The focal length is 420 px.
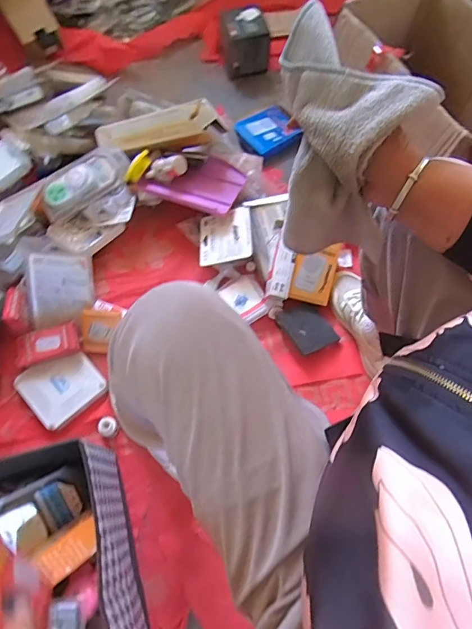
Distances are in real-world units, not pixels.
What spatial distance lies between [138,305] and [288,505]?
0.678ft

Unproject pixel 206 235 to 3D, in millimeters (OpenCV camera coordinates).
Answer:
(-62, -167, 895)

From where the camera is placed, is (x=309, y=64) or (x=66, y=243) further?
(x=66, y=243)

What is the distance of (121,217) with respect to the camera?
881mm

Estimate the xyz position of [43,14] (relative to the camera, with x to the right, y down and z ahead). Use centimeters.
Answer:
(-51.9, -80.9, 114.2)

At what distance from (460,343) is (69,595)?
0.64m

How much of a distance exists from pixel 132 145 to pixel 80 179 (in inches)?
5.71

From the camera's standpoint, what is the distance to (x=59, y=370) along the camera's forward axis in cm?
79.6

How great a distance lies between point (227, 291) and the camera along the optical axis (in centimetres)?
86.3

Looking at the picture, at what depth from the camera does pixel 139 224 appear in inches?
37.32

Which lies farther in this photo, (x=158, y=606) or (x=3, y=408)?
(x=3, y=408)

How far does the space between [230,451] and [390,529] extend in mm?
163

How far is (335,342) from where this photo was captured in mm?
853

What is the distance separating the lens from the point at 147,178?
0.90 meters

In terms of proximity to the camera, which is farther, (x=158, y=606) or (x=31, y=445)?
(x=31, y=445)

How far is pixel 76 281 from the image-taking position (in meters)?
0.81

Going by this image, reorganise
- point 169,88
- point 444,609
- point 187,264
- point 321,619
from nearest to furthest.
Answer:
point 444,609, point 321,619, point 187,264, point 169,88

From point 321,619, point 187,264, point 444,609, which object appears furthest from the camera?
point 187,264

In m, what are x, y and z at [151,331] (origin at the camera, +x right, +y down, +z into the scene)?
(-0.070, 0.014, 0.351)

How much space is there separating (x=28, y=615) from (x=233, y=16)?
130.3 centimetres

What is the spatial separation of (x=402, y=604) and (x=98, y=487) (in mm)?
513

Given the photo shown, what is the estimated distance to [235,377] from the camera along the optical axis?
0.35 m

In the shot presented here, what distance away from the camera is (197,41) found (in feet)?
3.97
